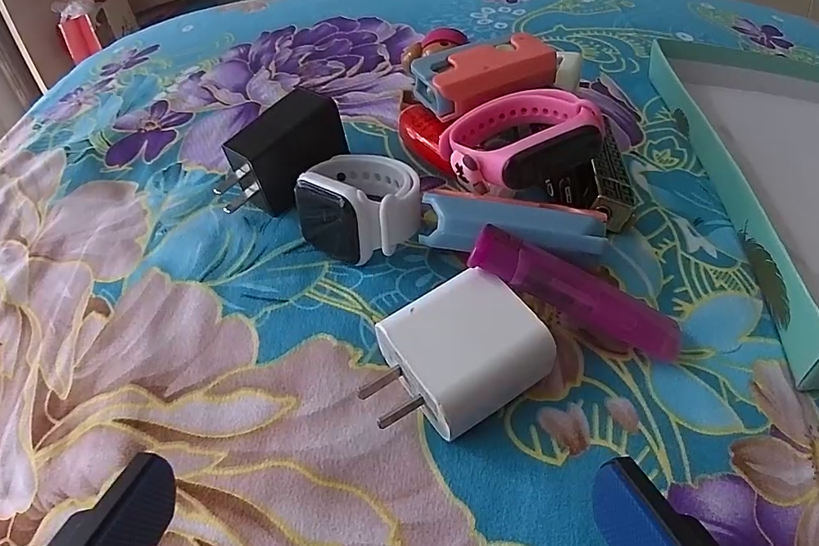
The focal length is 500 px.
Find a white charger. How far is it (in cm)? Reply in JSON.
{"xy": [468, 344], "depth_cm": 14.8}
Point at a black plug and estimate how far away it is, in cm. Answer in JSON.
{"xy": [291, 137], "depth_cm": 21.5}
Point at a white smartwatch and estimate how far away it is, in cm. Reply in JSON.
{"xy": [359, 203], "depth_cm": 18.3}
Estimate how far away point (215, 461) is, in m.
0.161
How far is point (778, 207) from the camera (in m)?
0.190
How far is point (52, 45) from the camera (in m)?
1.093
